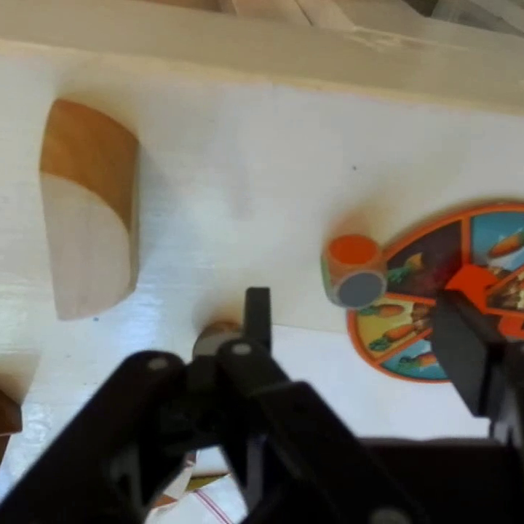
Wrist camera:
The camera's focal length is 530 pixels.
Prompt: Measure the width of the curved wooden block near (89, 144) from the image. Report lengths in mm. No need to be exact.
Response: 25

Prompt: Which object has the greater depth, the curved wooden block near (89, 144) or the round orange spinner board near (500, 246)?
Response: round orange spinner board

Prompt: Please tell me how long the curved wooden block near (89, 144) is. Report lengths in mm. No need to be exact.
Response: 65

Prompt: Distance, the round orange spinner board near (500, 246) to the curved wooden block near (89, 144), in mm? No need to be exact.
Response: 146

